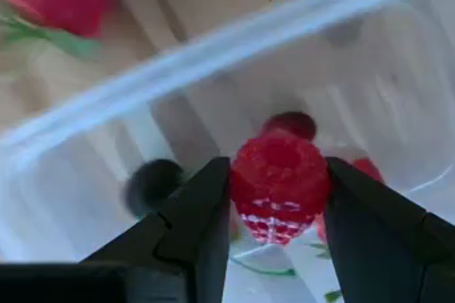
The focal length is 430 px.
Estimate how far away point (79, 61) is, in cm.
16.0
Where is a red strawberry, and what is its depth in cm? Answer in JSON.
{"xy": [281, 175], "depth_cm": 9.2}
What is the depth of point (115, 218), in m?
0.183
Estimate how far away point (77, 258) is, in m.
0.191
